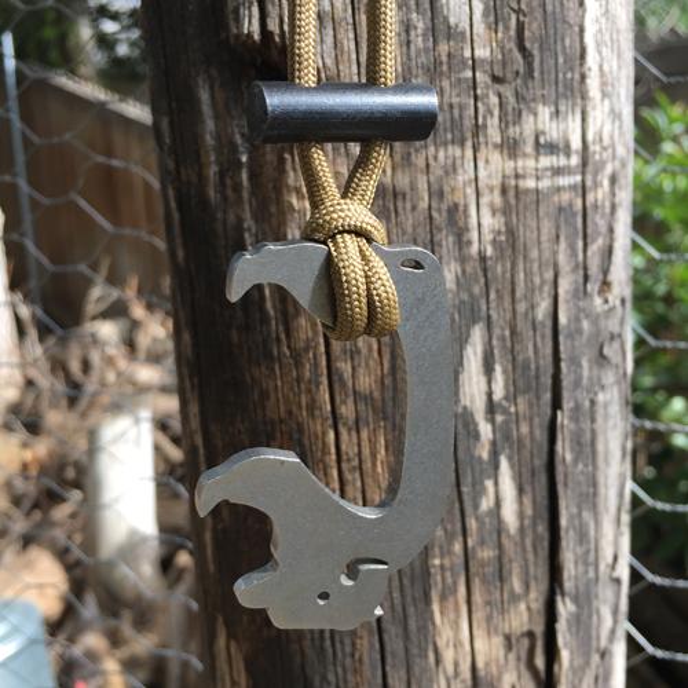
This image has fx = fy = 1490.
> Along the viewing direction, how far away is the black cylindrical rod seen at (x=340, y=112)? Answer in inches. A rough figure will do.
8 inches
> Tell me how far it is between the spot at pixel (x=204, y=158) and the black cylindrical rod seen at (x=340, y=112). Answer in inches. A rough figure will do.
1 inch
> the depth at the spot at pixel (x=204, y=158)? Answer in inches. A rough figure will do.
9 inches
> distance from the spot at pixel (x=205, y=384) to the spot at pixel (x=442, y=218)? Answer in inches. A rough figure will do.
2 inches
